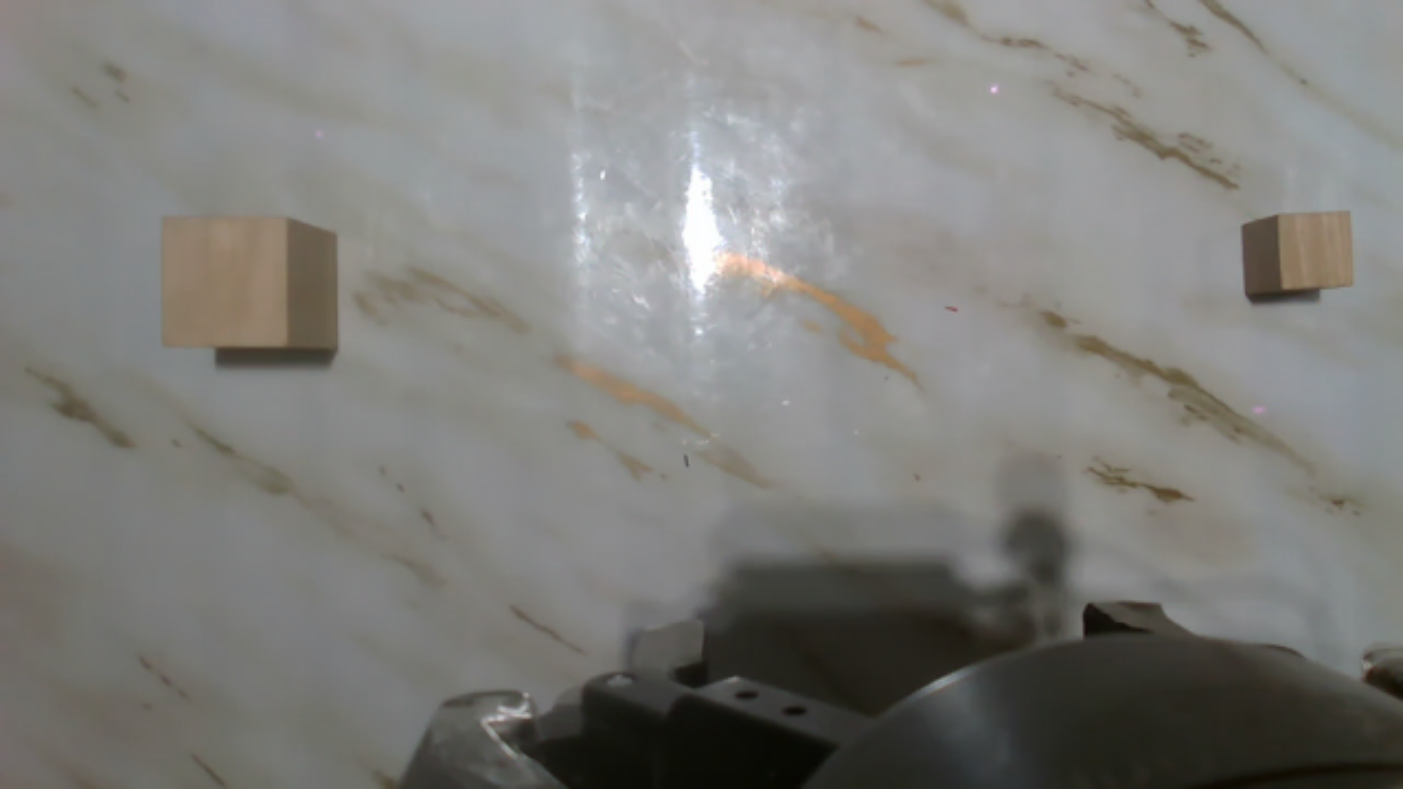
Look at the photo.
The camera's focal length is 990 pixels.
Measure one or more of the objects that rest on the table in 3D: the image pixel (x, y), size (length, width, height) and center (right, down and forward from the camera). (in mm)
wooden cube: [226, 281], [53, 49, 47], [-178, -42, 406] mm
wooden cube: [1285, 253], [32, 31, 28], [244, -57, 408] mm

